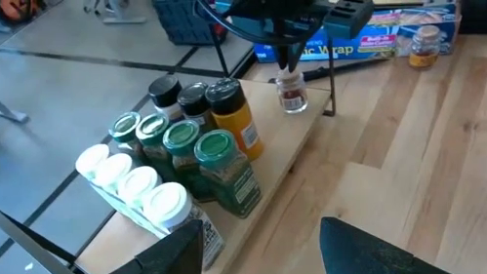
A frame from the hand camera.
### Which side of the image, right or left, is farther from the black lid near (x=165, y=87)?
right

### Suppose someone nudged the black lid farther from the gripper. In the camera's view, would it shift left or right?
left

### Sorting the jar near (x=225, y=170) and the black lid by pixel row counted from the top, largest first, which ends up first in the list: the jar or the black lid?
the jar

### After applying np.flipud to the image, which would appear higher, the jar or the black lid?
the jar

